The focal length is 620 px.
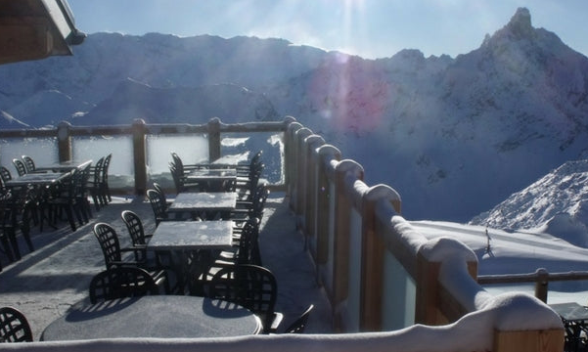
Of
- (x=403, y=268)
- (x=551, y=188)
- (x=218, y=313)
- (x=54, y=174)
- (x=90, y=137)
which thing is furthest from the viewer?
(x=551, y=188)

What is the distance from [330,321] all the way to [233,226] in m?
1.40

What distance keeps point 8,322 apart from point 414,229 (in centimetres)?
229

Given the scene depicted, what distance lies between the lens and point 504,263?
24.6 metres

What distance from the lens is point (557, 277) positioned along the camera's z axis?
36.4ft

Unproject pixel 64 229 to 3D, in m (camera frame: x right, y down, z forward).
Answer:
(-3.29, 0.76, 8.92)

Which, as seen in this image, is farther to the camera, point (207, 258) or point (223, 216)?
point (223, 216)

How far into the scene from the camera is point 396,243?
9.88 feet

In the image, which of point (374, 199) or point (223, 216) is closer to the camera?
point (374, 199)

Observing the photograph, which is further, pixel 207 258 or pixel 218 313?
pixel 207 258

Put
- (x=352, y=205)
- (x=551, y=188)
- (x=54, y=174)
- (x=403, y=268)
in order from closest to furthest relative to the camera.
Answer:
1. (x=403, y=268)
2. (x=352, y=205)
3. (x=54, y=174)
4. (x=551, y=188)

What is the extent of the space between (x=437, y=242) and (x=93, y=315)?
6.77ft

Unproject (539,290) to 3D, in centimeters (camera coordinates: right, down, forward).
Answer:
(461, 216, 1138)

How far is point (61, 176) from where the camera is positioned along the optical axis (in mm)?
8764

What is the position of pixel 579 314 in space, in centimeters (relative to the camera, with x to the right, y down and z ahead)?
(555, 269, 1175)

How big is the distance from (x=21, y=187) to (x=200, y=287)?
496 centimetres

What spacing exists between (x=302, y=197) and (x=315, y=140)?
1.23 m

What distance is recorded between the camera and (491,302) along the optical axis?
1.69 metres

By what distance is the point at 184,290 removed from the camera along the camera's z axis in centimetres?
538

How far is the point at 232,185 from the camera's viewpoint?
923cm

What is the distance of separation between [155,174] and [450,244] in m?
9.62

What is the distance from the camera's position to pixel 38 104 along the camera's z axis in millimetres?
66503

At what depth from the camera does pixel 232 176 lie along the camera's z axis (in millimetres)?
8889
